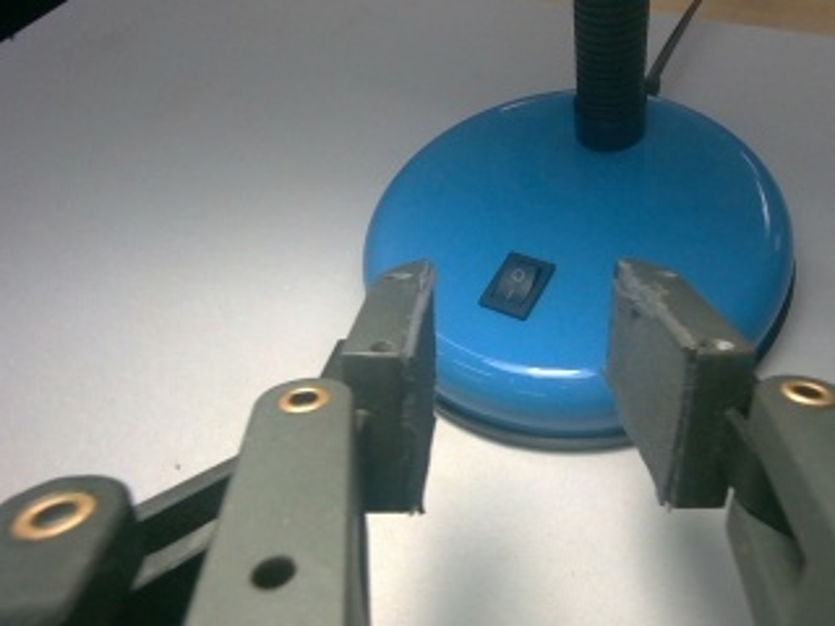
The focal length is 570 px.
Before the grasp: does the rocker switch @ (x=517, y=283) fit within a 30 millimetres grip aperture?
[a] No
[b] Yes

b

